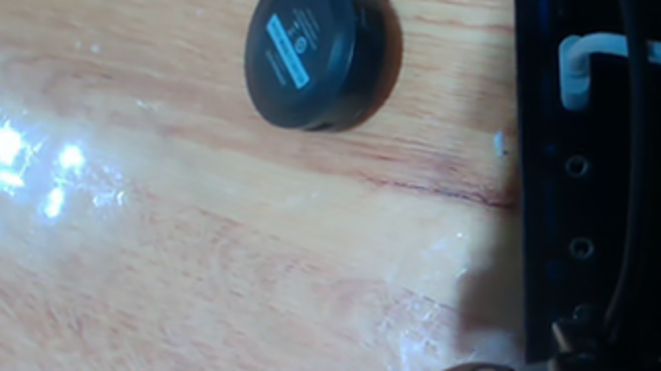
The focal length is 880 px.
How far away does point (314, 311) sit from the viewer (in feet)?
1.10

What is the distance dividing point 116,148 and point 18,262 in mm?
59

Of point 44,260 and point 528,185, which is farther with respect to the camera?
point 44,260

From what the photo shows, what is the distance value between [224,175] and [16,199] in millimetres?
87

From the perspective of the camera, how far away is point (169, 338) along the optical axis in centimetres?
35.2

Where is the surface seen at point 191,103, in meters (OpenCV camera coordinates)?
(-0.054, -0.033, 0.361)

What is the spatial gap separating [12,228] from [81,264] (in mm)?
33

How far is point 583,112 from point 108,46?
0.703ft

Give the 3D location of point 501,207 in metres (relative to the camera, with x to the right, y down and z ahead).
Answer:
(0.062, 0.008, 0.320)

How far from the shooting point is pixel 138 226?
361mm

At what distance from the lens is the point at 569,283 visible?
22.6 cm

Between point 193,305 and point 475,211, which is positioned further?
point 193,305

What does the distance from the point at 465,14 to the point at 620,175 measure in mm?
124

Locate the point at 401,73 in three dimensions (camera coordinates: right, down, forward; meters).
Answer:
(0.027, -0.043, 0.337)

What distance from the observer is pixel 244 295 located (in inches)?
13.60

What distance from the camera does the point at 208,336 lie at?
348 mm

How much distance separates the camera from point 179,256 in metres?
0.35

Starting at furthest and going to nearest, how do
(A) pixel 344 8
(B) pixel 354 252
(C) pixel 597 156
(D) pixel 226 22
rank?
1. (D) pixel 226 22
2. (B) pixel 354 252
3. (A) pixel 344 8
4. (C) pixel 597 156

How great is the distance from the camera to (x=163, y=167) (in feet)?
1.18

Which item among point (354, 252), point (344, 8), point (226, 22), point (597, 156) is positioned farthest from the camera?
point (226, 22)

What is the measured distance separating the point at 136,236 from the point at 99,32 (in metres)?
0.09

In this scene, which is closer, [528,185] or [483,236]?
[528,185]

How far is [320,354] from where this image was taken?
0.33m
